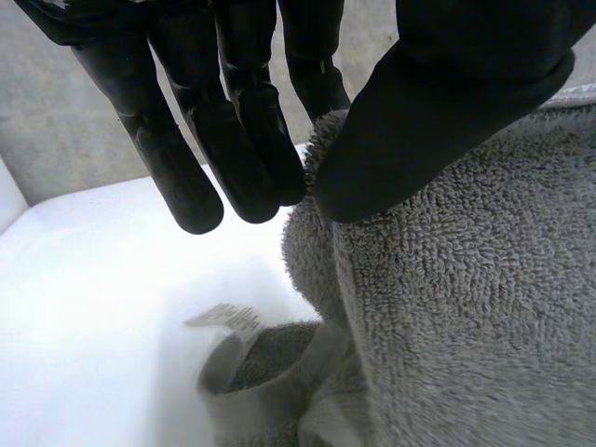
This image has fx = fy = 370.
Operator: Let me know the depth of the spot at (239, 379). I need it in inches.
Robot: 9.0
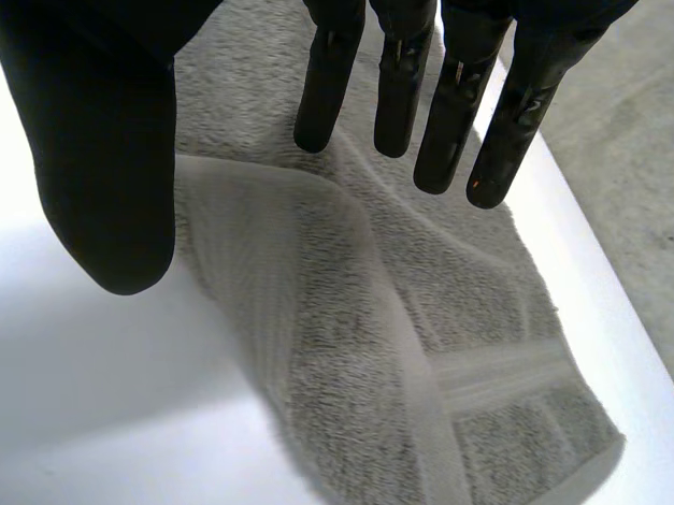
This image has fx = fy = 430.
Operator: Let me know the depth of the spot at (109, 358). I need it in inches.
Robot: 5.5
